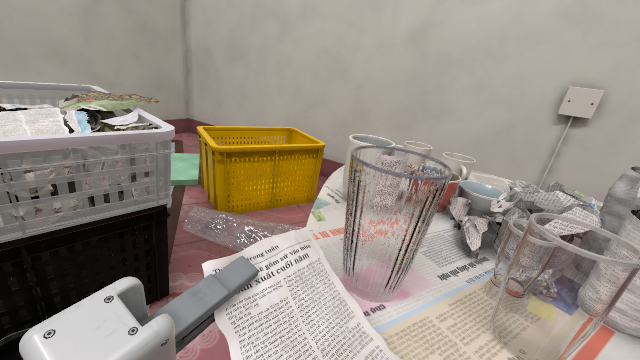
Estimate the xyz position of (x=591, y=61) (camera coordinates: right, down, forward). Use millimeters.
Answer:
(875, -382, 885)

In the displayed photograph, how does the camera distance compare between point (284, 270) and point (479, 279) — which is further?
point (479, 279)

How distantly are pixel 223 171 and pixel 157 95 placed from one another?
115.7cm

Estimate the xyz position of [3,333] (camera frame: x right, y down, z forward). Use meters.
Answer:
(-0.493, 0.239, 0.428)

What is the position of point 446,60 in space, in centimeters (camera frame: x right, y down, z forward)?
(49.8, -47.1, 108.2)

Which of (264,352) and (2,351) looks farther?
(2,351)

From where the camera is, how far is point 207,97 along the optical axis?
179.8 cm

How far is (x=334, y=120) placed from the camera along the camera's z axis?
1389 mm

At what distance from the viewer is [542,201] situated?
33.8cm

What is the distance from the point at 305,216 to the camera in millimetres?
1063

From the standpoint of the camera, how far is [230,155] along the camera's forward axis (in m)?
0.91

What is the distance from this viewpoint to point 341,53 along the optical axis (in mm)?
1282

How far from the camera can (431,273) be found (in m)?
0.33

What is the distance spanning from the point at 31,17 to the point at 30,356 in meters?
1.69

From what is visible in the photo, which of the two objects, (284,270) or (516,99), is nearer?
(284,270)

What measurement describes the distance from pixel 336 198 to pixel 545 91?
3.134ft

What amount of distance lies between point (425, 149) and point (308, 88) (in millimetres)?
920

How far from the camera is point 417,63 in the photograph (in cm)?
113.6

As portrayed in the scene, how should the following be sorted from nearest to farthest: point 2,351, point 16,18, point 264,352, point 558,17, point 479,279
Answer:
1. point 264,352
2. point 479,279
3. point 2,351
4. point 558,17
5. point 16,18

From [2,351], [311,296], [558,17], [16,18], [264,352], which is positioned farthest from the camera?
[16,18]

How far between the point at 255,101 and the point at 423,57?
93.8 centimetres

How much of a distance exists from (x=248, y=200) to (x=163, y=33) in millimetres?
1311

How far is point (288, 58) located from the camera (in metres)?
1.43
